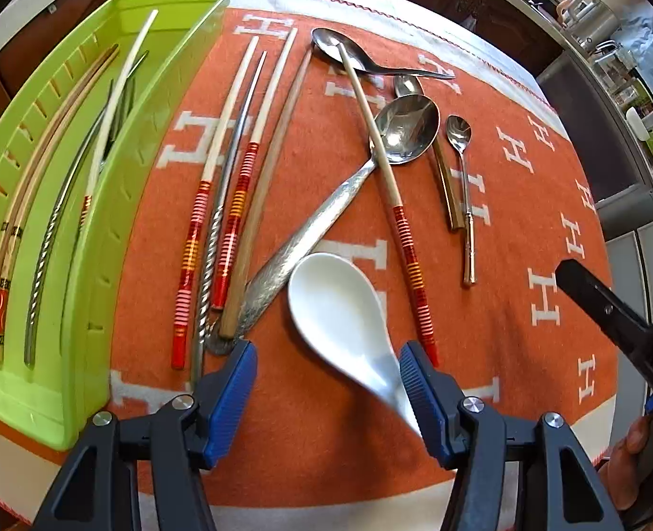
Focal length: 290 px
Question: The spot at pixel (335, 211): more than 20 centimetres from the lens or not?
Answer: no

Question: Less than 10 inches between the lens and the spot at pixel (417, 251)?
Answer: yes

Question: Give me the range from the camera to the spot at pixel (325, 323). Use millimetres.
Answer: Approximately 130 millimetres.

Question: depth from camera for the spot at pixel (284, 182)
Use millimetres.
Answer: 151 millimetres or so.

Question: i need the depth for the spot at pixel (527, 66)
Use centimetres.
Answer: About 69.5 centimetres from the camera.

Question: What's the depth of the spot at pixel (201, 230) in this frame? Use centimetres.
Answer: Around 13.1 centimetres.

